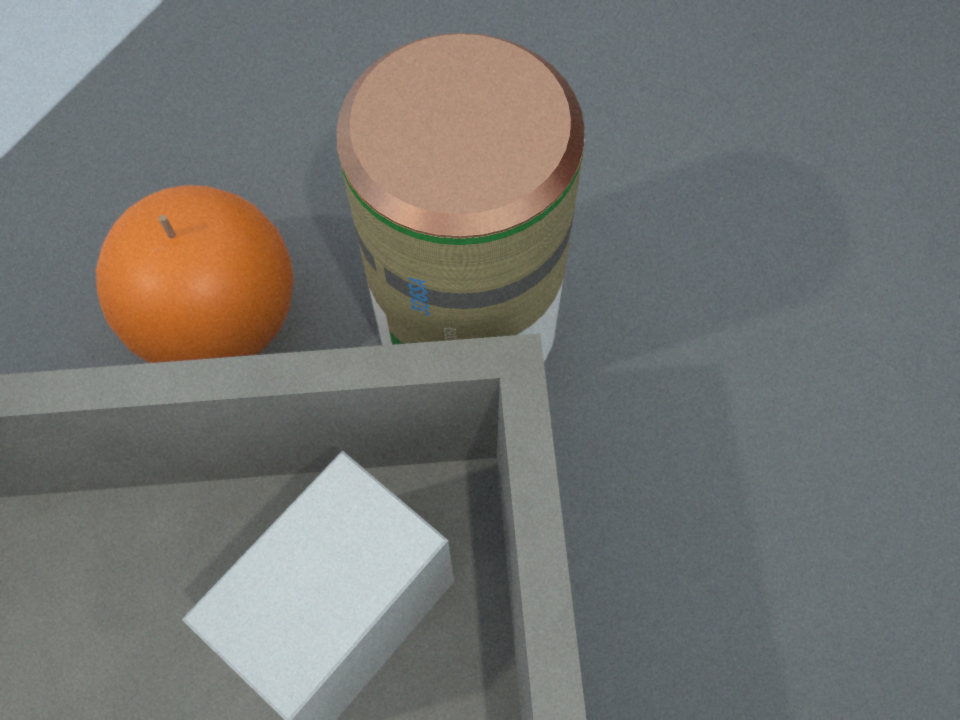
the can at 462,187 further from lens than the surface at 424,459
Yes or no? no
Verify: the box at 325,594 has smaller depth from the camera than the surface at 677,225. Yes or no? yes
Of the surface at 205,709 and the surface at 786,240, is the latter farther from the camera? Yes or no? yes
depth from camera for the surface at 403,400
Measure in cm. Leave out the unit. 28.5
